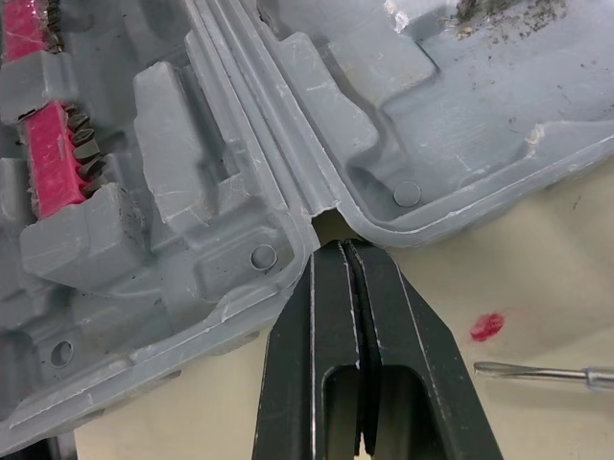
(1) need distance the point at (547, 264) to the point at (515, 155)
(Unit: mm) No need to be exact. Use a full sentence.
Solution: The distance of the point at (547, 264) from the point at (515, 155) is about 32 millimetres.
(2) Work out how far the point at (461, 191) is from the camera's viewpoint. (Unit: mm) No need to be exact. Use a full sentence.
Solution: The range from the camera to the point at (461, 191) is 93 millimetres.
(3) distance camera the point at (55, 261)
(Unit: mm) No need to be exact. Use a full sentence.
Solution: Relative to the camera, the point at (55, 261) sits at a depth of 115 millimetres.
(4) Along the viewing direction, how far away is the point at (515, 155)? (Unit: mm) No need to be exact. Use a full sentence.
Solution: The z-distance from the camera to the point at (515, 155) is 106 millimetres.
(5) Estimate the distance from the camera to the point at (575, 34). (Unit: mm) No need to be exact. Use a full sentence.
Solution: The distance between the camera and the point at (575, 34) comes out to 117 millimetres.
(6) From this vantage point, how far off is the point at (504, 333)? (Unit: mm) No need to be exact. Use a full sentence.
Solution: The distance between the camera and the point at (504, 333) comes out to 107 millimetres.
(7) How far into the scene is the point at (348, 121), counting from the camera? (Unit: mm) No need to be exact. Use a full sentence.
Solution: The z-distance from the camera to the point at (348, 121) is 106 millimetres.
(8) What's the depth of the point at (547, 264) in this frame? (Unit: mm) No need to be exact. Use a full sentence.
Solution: The estimated depth of the point at (547, 264) from the camera is 107 millimetres.
